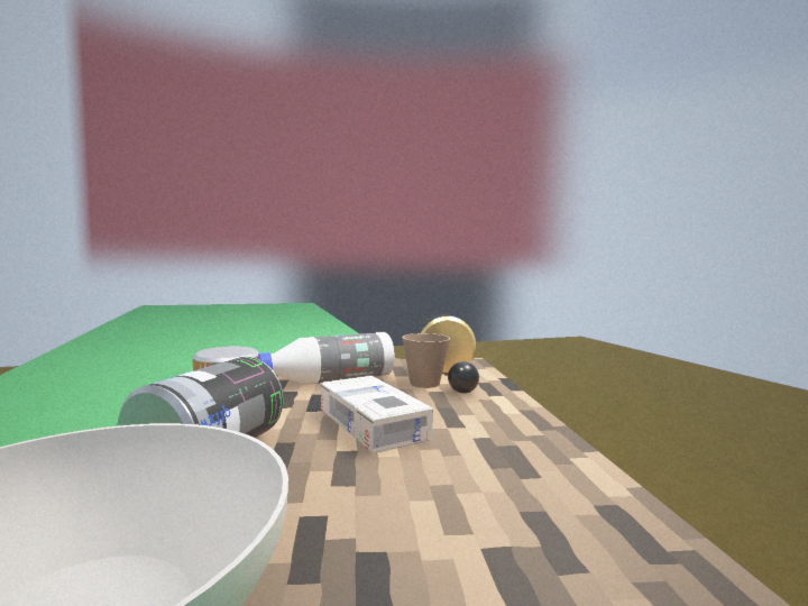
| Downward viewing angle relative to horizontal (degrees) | 6 |
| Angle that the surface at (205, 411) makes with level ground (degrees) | 60 |
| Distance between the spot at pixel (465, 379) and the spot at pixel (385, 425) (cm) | 17.8 |
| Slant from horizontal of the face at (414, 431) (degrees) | 90 |
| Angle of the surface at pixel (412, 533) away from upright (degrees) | 90 |
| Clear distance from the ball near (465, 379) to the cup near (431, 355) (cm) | 1.5 |
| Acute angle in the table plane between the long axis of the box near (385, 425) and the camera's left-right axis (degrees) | 59 |
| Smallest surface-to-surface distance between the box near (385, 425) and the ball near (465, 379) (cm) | 9.7 |
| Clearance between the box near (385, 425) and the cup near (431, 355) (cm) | 7.5 |
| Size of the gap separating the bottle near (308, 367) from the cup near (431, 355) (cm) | 1.9 |
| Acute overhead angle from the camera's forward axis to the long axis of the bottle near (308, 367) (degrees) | 62 |
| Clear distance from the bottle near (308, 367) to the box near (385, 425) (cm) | 7.1 |
